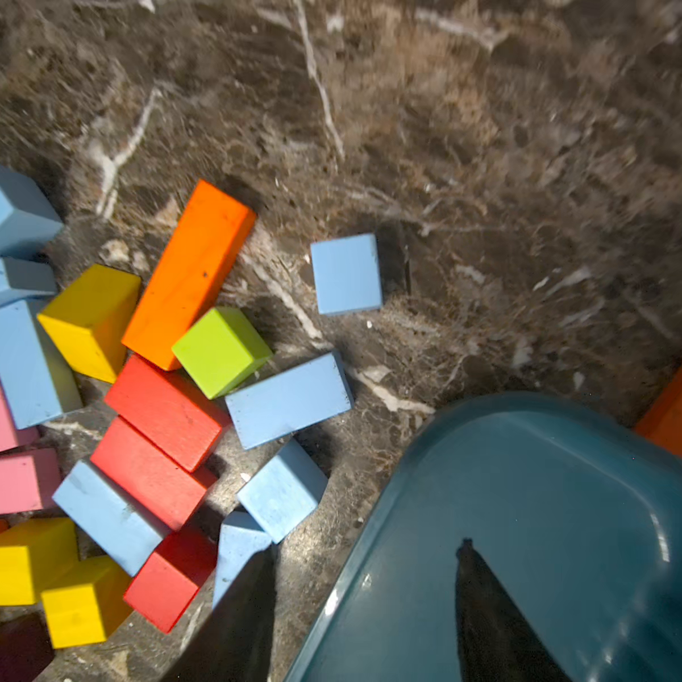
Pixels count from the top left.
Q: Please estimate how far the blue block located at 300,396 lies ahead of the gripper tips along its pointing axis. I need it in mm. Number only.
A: 100
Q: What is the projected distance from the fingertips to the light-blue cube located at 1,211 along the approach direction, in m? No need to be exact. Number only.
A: 0.13
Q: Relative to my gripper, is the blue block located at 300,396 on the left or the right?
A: left
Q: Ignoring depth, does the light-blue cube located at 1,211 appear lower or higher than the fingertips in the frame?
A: higher
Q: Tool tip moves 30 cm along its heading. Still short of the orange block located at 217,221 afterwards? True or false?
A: false
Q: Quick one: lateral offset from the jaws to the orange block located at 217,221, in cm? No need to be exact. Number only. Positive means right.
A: -7
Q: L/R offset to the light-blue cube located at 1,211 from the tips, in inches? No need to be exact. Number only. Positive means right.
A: -7
